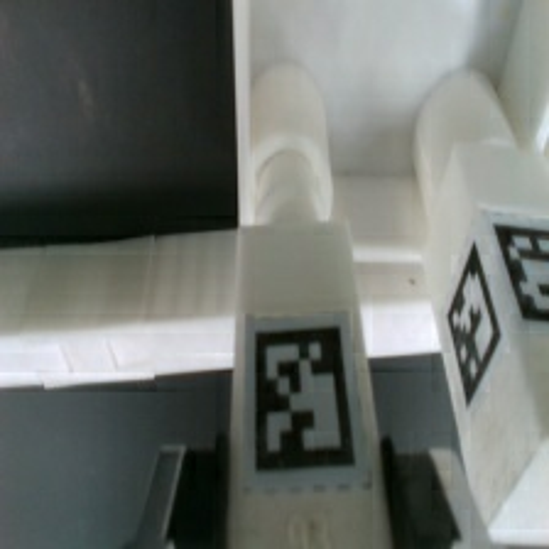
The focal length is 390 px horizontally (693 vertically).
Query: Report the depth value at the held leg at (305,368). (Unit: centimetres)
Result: 7.5 cm
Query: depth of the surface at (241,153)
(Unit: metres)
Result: 0.132 m
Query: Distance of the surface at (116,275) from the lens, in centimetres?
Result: 17.1 cm
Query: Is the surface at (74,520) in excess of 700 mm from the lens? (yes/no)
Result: no
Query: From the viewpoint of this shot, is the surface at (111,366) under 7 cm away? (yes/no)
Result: no
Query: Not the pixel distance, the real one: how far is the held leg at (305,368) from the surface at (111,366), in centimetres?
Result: 12.3 cm
